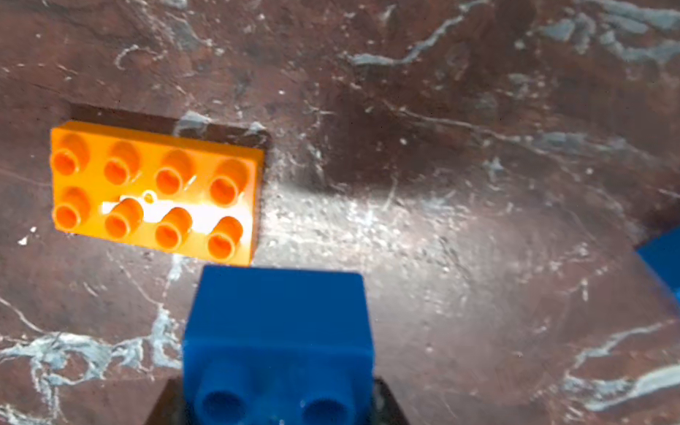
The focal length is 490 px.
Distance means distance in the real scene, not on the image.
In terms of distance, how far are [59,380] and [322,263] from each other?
11.3cm

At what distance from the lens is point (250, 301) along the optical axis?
0.09 meters

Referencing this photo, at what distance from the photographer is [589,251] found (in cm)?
14.9

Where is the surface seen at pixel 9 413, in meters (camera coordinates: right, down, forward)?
(-0.132, 0.074, 0.194)

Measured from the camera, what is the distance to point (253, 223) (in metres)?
0.14

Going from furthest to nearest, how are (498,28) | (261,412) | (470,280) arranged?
1. (470,280)
2. (498,28)
3. (261,412)

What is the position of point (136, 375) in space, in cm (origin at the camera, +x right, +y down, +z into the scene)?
(-7.4, 5.4, 18.1)

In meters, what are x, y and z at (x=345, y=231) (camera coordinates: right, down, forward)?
(0.001, 0.004, 0.151)

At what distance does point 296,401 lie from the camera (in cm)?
8.6

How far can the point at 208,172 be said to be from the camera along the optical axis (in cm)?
13.6

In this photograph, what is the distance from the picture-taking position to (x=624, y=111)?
13.3 centimetres

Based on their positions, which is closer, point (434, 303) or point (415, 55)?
point (415, 55)

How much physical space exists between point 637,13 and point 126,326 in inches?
6.88

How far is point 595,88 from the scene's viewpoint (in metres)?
0.13

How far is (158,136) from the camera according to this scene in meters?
0.14

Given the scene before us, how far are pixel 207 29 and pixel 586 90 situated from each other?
10.1 cm

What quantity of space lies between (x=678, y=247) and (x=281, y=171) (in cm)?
10.3

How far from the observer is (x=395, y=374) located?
17.0cm

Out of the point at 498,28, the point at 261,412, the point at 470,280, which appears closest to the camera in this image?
the point at 261,412

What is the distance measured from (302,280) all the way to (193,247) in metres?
0.06

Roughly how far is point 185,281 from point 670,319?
0.14 m

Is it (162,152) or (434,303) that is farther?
(434,303)

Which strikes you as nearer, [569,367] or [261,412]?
[261,412]
